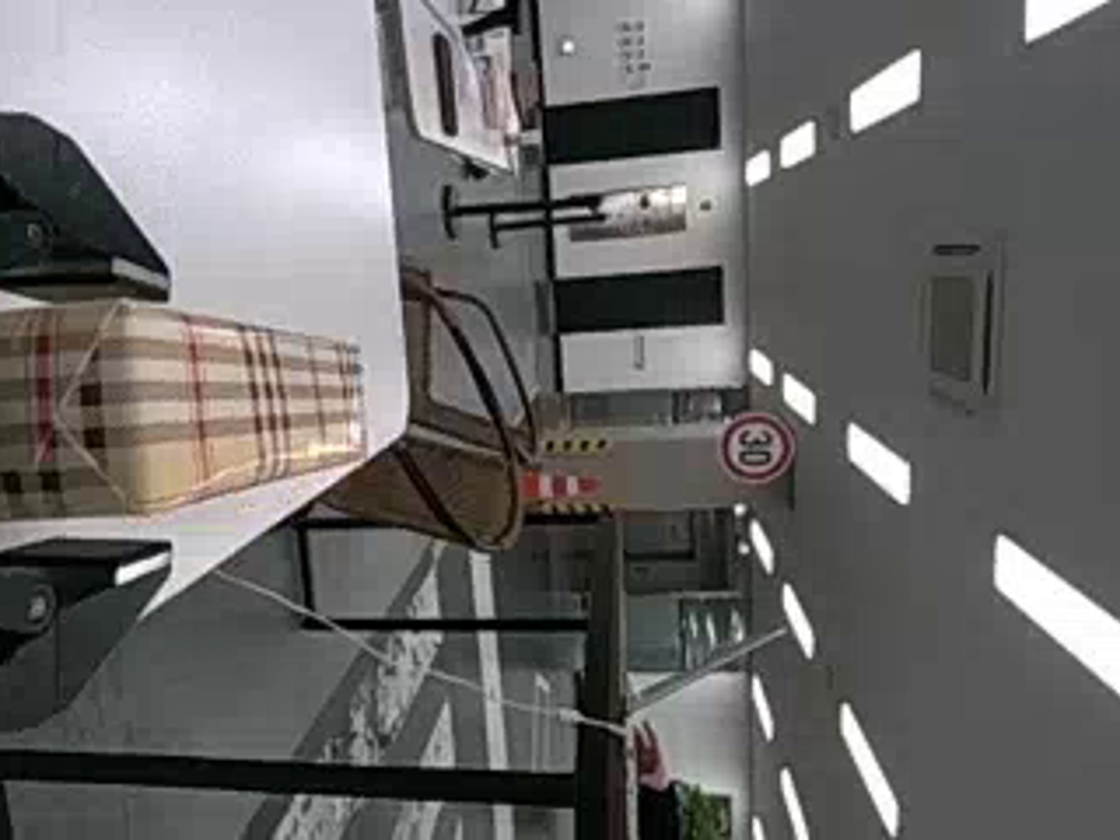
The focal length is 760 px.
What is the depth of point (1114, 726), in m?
2.840
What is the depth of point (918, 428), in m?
4.500
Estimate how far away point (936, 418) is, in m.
4.231
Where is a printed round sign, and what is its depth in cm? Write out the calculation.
Location: (757, 446)
Endpoints: (722, 448), (792, 448)
Size in the image = 792 - 722 = 70 px
Actual size ≈ 43.1 cm
Distance = focal length · actual size / size in the image = 760 · 43.1 / 70 = 467.9 cm
